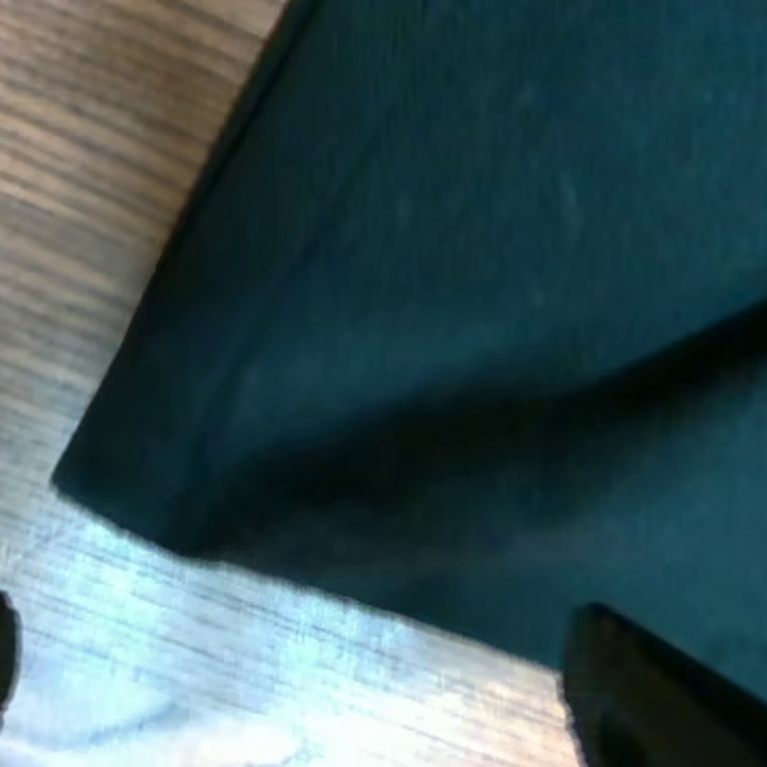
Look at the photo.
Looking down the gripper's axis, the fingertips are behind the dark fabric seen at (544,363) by 3.9 cm.
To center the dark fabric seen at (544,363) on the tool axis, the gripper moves 4.4 cm right and 2.3 cm up.
